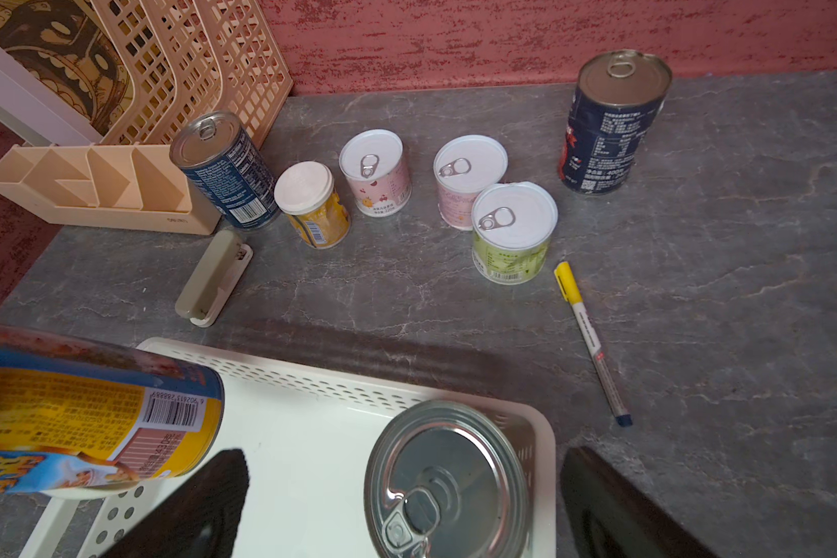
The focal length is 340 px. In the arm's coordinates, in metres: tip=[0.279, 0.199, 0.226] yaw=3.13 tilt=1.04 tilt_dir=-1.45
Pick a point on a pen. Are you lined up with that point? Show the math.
Pen: at (592, 340)
Where the gripper would land if lowered vertically: (443, 488)
Error right in the picture ≈ 0.126 m
Error up in the picture ≈ 0.108 m
Picture right, in the arm's axes = (cos(yaw), sin(yaw)) = (cos(3.13), sin(3.13)) = (-1.000, 0.012)
Picture up, in the arm's axes = (-sin(yaw), cos(yaw)) = (-0.012, -1.000)
Move = error right × picture right + error up × picture up = 0.126 × (-1.000, 0.012) + 0.108 × (-0.012, -1.000) = (-0.127, -0.106) m
Target = tip + move = (0.279, 0.199) + (-0.127, -0.106) = (0.152, 0.093) m
Length of the move = √((-0.127)² + (-0.106)²) = 0.165 m
Lined up (within 0.02 m)? 0.165 ≥ 0.02, so no
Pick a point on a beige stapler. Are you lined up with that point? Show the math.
Beige stapler: at (212, 277)
Where the gripper would land if lowered vertically: (443, 488)
Error right in the picture ≈ -0.254 m
Error up in the picture ≈ 0.195 m
Picture right, in the arm's axes = (cos(yaw), sin(yaw)) = (cos(3.13), sin(3.13)) = (-1.000, 0.012)
Picture up, in the arm's axes = (-sin(yaw), cos(yaw)) = (-0.012, -1.000)
Move = error right × picture right + error up × picture up = -0.254 × (-1.000, 0.012) + 0.195 × (-0.012, -1.000) = (0.252, -0.198) m
Target = tip + move = (0.279, 0.199) + (0.252, -0.198) = (0.531, 0.001) m
Length of the move = √(0.252² + (-0.198)²) = 0.320 m
Lined up (within 0.02 m)? 0.320 ≥ 0.02, so no
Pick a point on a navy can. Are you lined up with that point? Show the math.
Navy can: at (613, 124)
Where the gripper would land if lowered vertically: (443, 488)
Error right in the picture ≈ 0.167 m
Error up in the picture ≈ 0.264 m
Picture right, in the arm's axes = (cos(yaw), sin(yaw)) = (cos(3.13), sin(3.13)) = (-1.000, 0.012)
Picture up, in the arm's axes = (-sin(yaw), cos(yaw)) = (-0.012, -1.000)
Move = error right × picture right + error up × picture up = 0.167 × (-1.000, 0.012) + 0.264 × (-0.012, -1.000) = (-0.170, -0.262) m
Target = tip + move = (0.279, 0.199) + (-0.170, -0.262) = (0.109, -0.063) m
Length of the move = √((-0.170)² + (-0.262)²) = 0.312 m
Lined up (within 0.02 m)? 0.312 ≥ 0.02, so no
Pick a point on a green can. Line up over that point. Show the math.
Green can: at (512, 229)
Where the gripper would land if lowered vertically: (443, 488)
Error right in the picture ≈ 0.070 m
Error up in the picture ≈ 0.191 m
Picture right, in the arm's axes = (cos(yaw), sin(yaw)) = (cos(3.13), sin(3.13)) = (-1.000, 0.012)
Picture up, in the arm's axes = (-sin(yaw), cos(yaw)) = (-0.012, -1.000)
Move = error right × picture right + error up × picture up = 0.070 × (-1.000, 0.012) + 0.191 × (-0.012, -1.000) = (-0.072, -0.190) m
Target = tip + move = (0.279, 0.199) + (-0.072, -0.190) = (0.207, 0.009) m
Length of the move = √((-0.072)² + (-0.190)²) = 0.203 m
Lined up before moving (within 0.02 m)? 0.203 ≥ 0.02, so no
